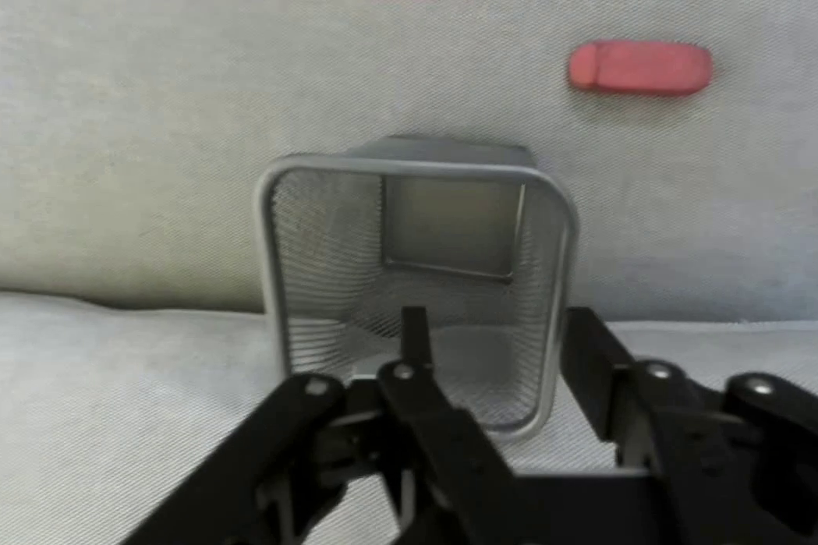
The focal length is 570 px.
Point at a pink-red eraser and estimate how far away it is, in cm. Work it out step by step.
Position in the image: (642, 67)
Edges: (568, 63), (712, 72)
Span in pixels = √((712 - 568)² + (72 - 63)²) = 144 px
Real span ≈ 6.1 cm
Depth = focal length · real span / span in pixels = 570 · 6.1 / 144 = 24.1 cm
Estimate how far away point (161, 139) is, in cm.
30.5
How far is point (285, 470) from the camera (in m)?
0.096
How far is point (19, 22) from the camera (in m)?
0.302
